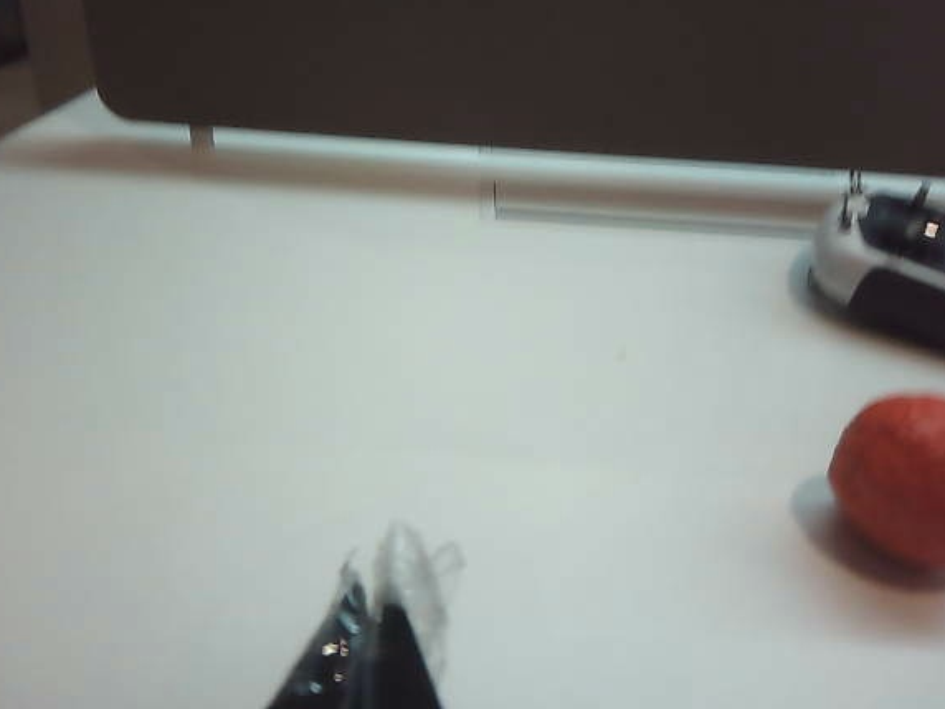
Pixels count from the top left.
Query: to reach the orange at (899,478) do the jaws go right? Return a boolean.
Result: true
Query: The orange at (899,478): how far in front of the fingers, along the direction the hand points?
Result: approx. 18.1 centimeters
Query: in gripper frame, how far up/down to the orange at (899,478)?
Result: 13.4 centimeters down
